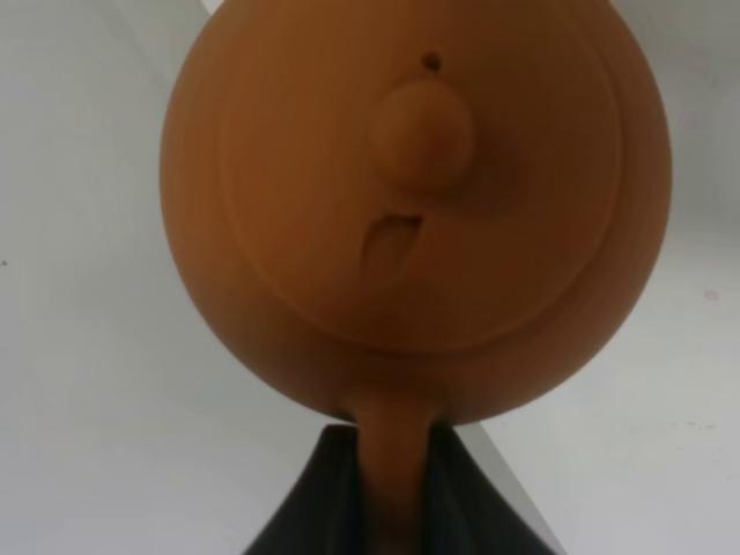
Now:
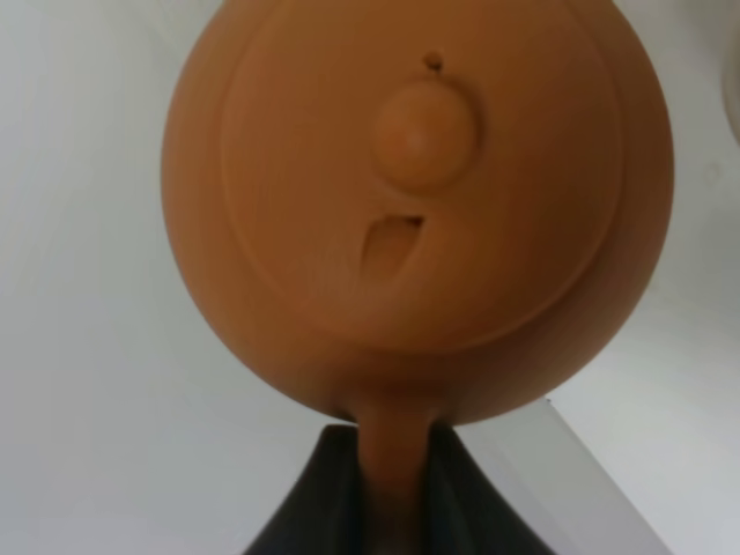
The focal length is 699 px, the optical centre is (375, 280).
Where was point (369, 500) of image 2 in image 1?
moved
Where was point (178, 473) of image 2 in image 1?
out of view
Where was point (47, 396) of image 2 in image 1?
out of view
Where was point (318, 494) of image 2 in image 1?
on the gripper
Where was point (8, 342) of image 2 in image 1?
out of view
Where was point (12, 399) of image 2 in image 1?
out of view
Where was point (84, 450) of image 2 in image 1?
out of view
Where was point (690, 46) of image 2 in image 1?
out of view
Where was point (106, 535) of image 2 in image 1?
out of view
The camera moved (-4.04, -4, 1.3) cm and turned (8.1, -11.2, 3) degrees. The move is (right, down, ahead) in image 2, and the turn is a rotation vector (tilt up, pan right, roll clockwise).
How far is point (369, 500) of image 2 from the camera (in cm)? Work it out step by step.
Same point in image 1: it moved, so can't triangulate
Depth by eye: about 10.3 cm
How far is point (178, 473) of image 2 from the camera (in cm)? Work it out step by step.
Same point in image 1: out of view, so can't triangulate
Depth by eye: about 34.0 cm
